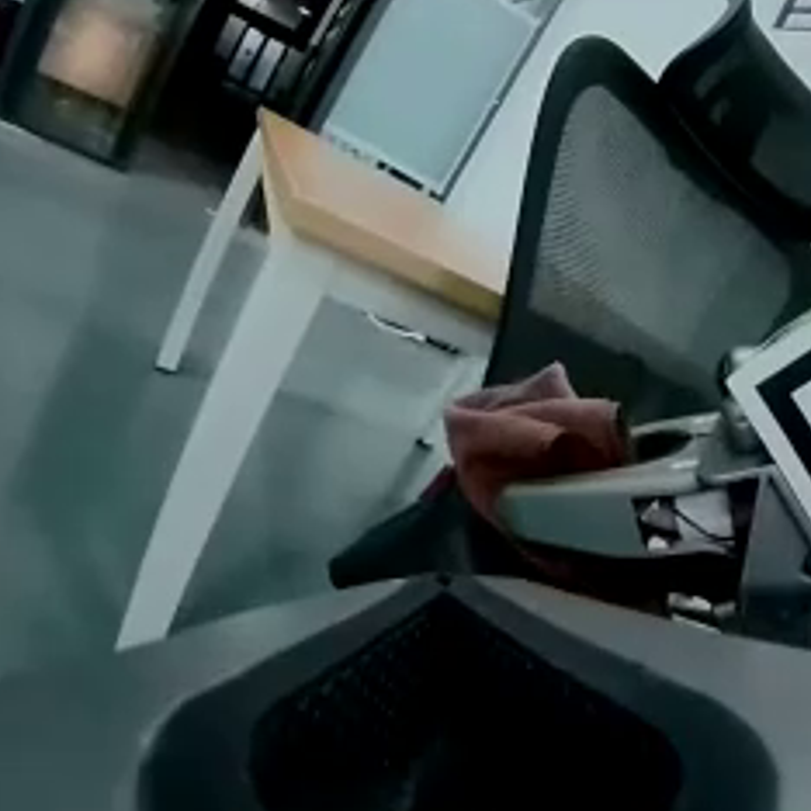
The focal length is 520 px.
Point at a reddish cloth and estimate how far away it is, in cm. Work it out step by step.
Pixel: (525, 431)
Opposite edges: (457, 472), (601, 402)
Size in pixels = √((601 - 457)² + (472 - 402)²) = 160 px
Physical size ≈ 7.6 cm
Distance = focal length · physical size / size in pixels = 520 · 7.6 / 160 = 24.7 cm
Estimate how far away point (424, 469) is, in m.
1.650
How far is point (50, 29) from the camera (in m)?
2.064
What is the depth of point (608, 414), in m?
0.221
